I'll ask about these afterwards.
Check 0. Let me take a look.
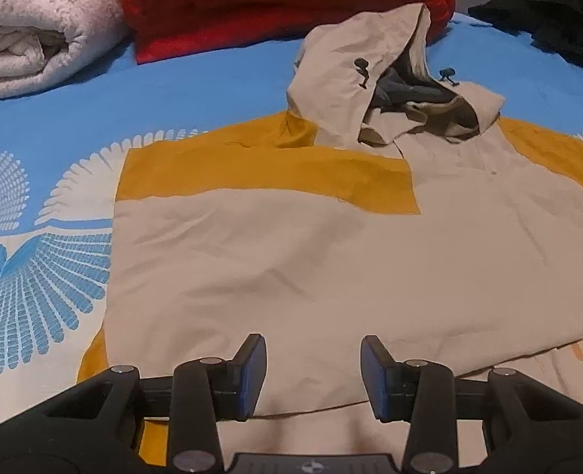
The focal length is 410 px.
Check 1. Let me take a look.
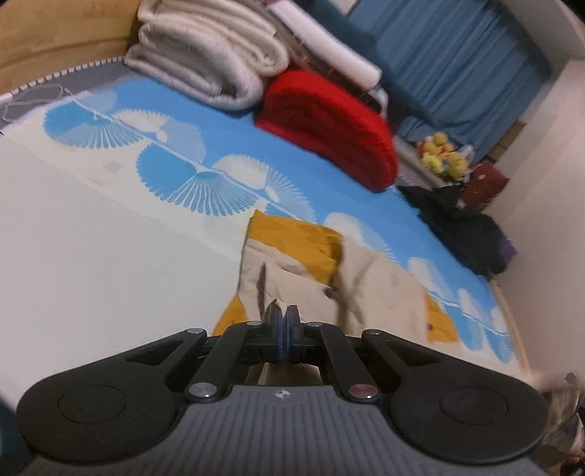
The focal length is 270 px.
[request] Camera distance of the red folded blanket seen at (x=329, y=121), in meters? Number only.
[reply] 0.83
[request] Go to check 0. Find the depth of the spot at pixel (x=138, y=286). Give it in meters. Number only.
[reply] 0.27
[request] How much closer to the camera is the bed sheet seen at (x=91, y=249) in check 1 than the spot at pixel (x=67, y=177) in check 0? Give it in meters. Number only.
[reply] 0.10
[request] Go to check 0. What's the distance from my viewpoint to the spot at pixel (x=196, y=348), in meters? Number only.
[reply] 0.24
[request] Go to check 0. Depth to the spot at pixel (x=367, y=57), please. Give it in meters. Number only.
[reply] 0.45
